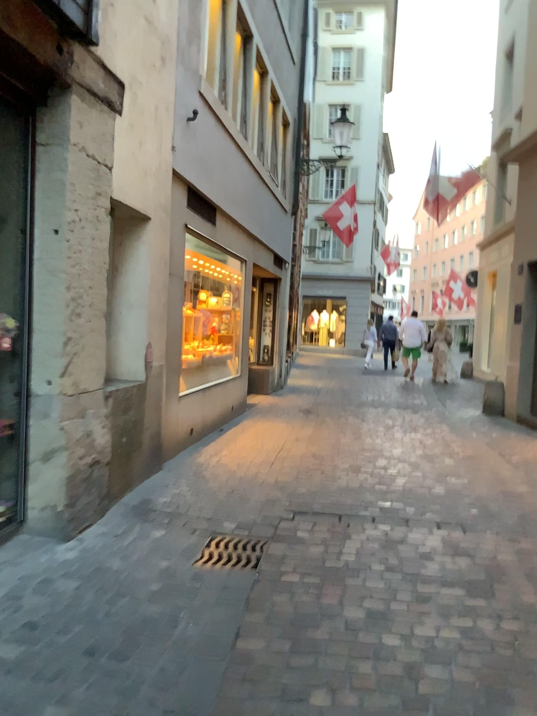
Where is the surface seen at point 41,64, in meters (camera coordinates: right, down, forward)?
(-1.13, -1.44, 3.01)

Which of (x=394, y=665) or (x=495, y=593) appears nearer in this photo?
(x=394, y=665)

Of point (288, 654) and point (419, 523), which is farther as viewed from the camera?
point (419, 523)

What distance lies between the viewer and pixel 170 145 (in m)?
4.72

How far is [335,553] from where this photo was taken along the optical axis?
11.6 feet

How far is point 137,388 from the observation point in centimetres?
453

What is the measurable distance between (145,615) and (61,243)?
2.00 m

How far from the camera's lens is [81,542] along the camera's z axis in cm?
340

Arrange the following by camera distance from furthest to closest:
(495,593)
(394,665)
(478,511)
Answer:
(478,511) → (495,593) → (394,665)

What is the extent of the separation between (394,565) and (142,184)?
3.13m

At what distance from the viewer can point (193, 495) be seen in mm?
4551

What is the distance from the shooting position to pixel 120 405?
13.6 ft

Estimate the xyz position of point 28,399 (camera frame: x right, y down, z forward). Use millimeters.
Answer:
(-1392, 289, 3480)

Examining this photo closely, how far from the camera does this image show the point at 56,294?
11.1ft

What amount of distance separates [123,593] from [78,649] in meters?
0.51

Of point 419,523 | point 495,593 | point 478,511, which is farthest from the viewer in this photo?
point 478,511

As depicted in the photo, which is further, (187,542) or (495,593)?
(187,542)

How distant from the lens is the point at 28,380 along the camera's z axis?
3471mm

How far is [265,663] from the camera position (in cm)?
236

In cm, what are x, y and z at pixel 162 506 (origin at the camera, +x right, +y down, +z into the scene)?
(-74, 110, 422)

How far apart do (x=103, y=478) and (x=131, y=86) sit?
2.65 meters

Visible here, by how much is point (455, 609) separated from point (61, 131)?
10.6 feet

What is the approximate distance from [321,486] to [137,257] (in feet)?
7.83
